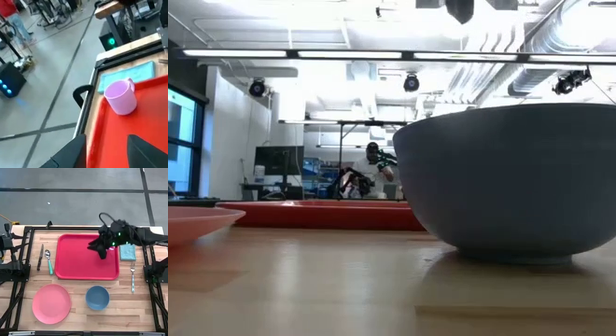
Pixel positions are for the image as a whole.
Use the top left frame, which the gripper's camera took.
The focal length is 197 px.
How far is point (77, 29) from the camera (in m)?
4.607
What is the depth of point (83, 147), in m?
0.091
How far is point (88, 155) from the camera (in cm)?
58.7
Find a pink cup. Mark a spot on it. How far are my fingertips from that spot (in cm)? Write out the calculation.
Where the fingertips would meet: pixel (109, 145), depth ~ 11.0 cm
Pink cup: pixel (121, 97), depth ~ 59.3 cm
Ahead = object depth - fingertip depth = 59.3 - 11.0 = 48.3 cm
Right of the fingertips ~ 7.9 cm
Down from the fingertips ~ -6.0 cm
Total distance = sqrt(ahead**2 + right**2 + down**2) = sqrt(48.3**2 + 7.9**2 + (-6.0)**2) = 49.3 cm
